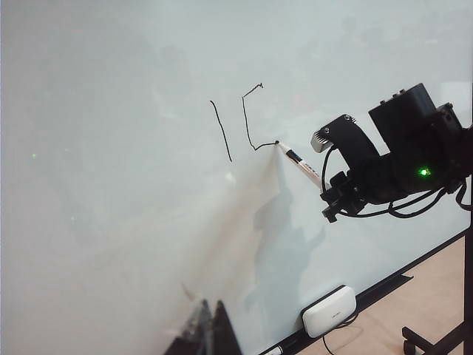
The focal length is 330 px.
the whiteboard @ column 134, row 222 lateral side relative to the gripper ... left
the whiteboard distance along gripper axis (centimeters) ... 34
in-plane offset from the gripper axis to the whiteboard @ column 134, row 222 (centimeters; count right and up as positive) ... (-16, -22)
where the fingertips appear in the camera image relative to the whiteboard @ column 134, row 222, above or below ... below
